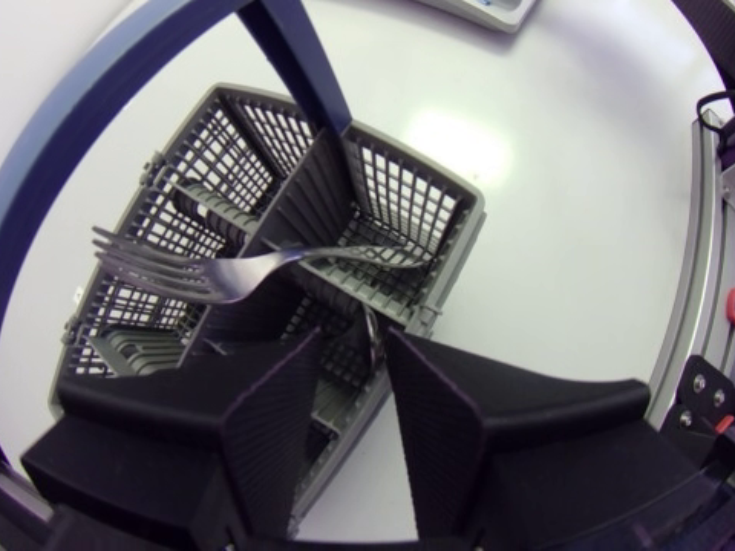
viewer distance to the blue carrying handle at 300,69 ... 9.8 cm
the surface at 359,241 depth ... 24.0 cm
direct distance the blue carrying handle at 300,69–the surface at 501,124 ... 21.8 cm
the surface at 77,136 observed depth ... 4.2 cm
